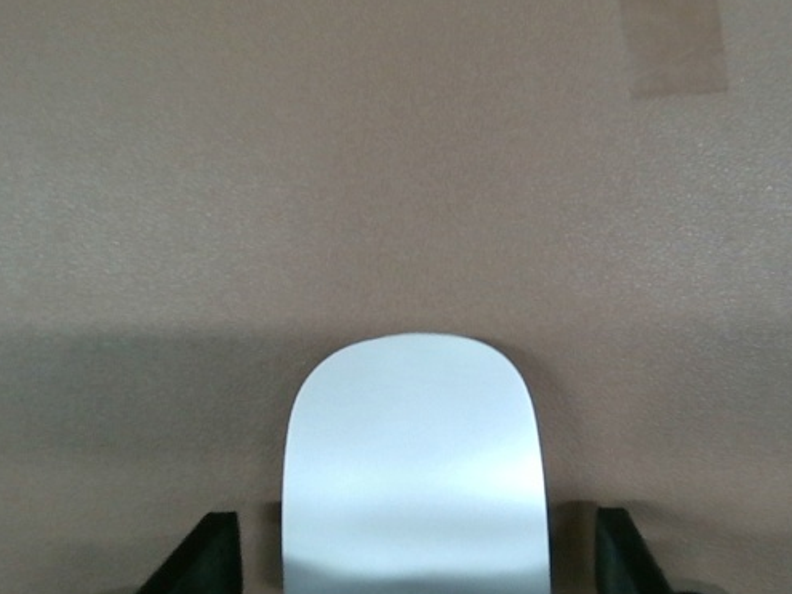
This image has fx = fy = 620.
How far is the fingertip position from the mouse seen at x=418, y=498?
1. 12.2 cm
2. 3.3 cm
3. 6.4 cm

2

